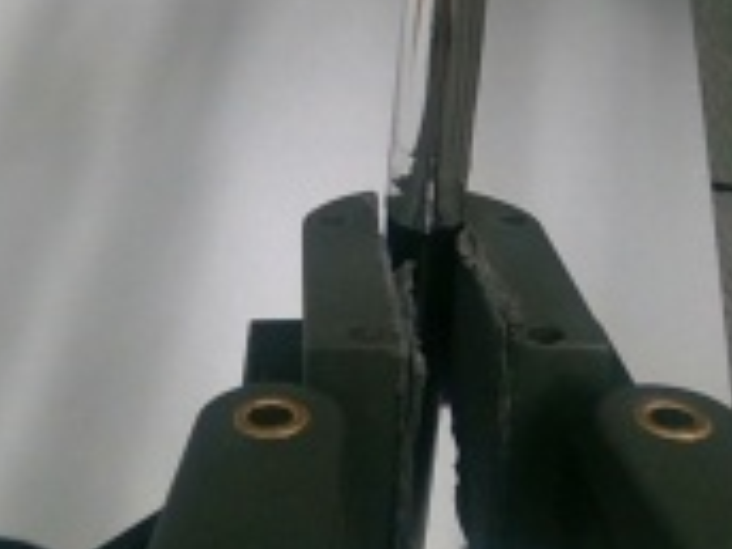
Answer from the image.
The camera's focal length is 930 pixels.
Pick the nearer of the point at x=2, y=172 and the slim utensil at pixel x=444, y=2.
It looks like the slim utensil at pixel x=444, y=2 is nearer.
Pick the nearer of the point at x=691, y=436 and the point at x=644, y=380.
It looks like the point at x=691, y=436 is nearer.
Pick the nearer of the point at x=231, y=265 and the point at x=555, y=134.
It looks like the point at x=231, y=265 is nearer.
